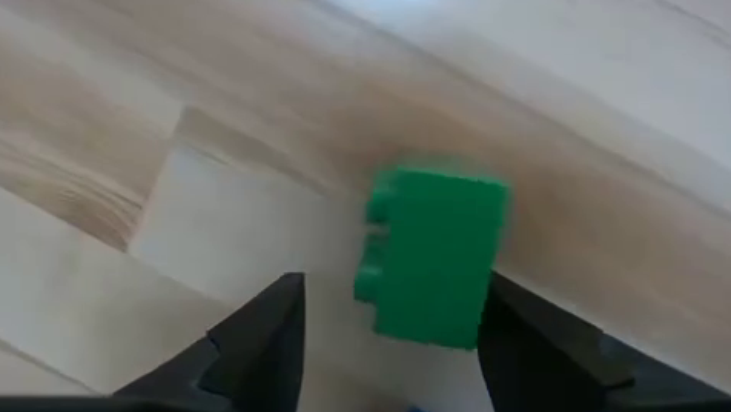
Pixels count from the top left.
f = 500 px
Please determine whether the green block located at (433, 252) is closer to the camera than the spot at pixel (486, 145). True or false? Answer: true
Please determine whether the spot at pixel (88, 49) is closer to the camera than the spot at pixel (264, 360). True or false? Answer: false
The spot at pixel (403, 49) is how far from the camera? (in inches) Answer: ~4.3 inches
